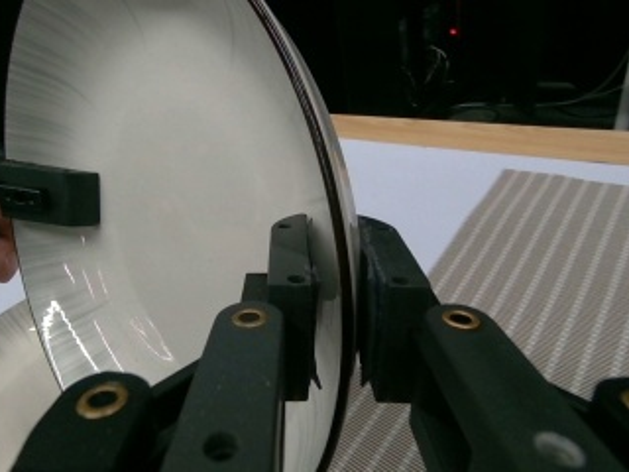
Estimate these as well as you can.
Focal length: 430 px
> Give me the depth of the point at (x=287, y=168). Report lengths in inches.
5 inches
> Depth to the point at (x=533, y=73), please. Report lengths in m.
1.53 metres
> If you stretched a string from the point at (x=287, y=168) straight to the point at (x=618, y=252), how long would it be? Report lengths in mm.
260 millimetres
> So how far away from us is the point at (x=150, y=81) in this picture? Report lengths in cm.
15 centimetres
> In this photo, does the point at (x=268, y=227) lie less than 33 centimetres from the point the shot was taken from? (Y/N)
Y
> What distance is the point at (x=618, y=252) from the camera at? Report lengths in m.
0.28 metres
